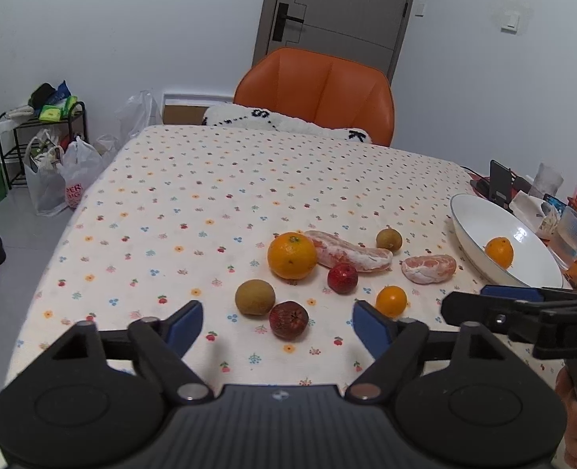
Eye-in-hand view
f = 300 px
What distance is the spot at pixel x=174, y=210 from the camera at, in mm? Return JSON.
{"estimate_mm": 282}
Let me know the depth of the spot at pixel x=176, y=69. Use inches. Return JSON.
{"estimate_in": 54.4}
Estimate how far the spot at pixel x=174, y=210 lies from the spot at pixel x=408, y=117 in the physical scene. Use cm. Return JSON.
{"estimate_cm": 161.9}
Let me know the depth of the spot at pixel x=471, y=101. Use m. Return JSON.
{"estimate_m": 1.046}
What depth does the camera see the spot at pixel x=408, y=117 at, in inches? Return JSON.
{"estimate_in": 59.9}
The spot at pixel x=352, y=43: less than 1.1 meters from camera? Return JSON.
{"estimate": false}
